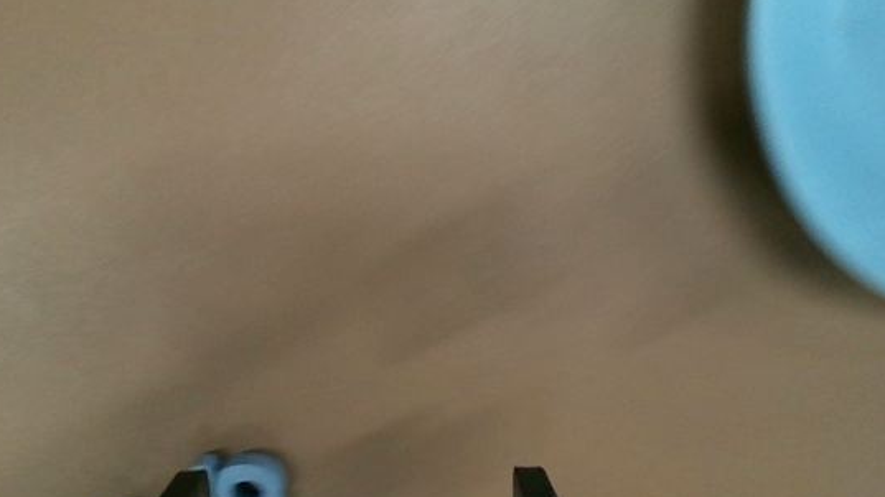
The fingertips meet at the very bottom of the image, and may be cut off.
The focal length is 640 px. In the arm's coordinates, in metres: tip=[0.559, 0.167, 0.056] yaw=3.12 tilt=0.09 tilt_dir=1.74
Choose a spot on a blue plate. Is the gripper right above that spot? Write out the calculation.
Blue plate: pixel (836, 41)
Spot straight below the gripper: (367, 389)
Gap right in the image ≈ 0.152 m
Gap up in the image ≈ 0.116 m
Image right, in the arm's axes = (cos(yaw), sin(yaw)) = (cos(3.12), sin(3.12)) = (-1.000, 0.022)
Image up, in the arm's axes = (-sin(yaw), cos(yaw)) = (-0.022, -1.000)
Move = gap right × image right + gap up × image up = 0.152 × (-1.000, 0.022) + 0.116 × (-0.022, -1.000) = (-0.155, -0.113) m
Goal = tip + move = (0.559, 0.167) + (-0.155, -0.113) = (0.404, 0.054) m
Length of the move = √((-0.155)² + (-0.113)²) = 0.192 m
Lined up (within 0.02 m)? 0.192 ≥ 0.02, so no
